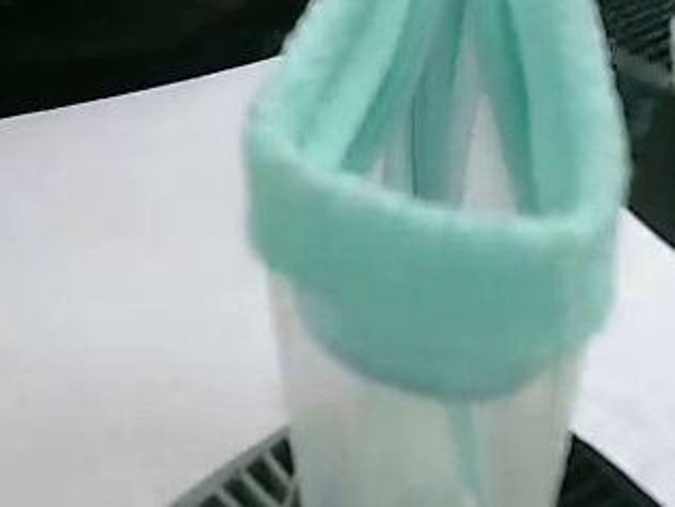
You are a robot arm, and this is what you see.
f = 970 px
### depth of the point at x=233, y=402
Use centimeters. Roughly is fine. Say it as you would aloud.
thirty centimetres

### how far away is the point at x=164, y=293 from the camera in this shot
Use centimeters. Roughly is fine. Say it as you would aloud.
thirty-three centimetres

### What's the z-distance of the point at x=151, y=153 from the camera? Use centimeters. Roughly is fine. Say it as you would aloud.
thirty-seven centimetres

### i need the depth for the point at x=218, y=132
Use centimeters. Roughly is fine. Say it as you would aloud.
thirty-eight centimetres

### Based on this photo, what's the distance between the point at x=160, y=441 and the point at x=82, y=452? Use centimeters. Roughly is fine. Say it as you would aloud.
two centimetres

### What depth would a depth sensor at the camera report for the point at x=82, y=452? Use centimeters. Roughly is fine. Say it as you would aloud.
twenty-nine centimetres

### Quick one: the point at x=84, y=157 or the point at x=160, y=441, which is farther out from the camera?
the point at x=84, y=157

### Measure how far the point at x=218, y=132 and the point at x=84, y=157 are from each other. Use centimeters. Roughly is fine. Say it as you would aloud.
five centimetres

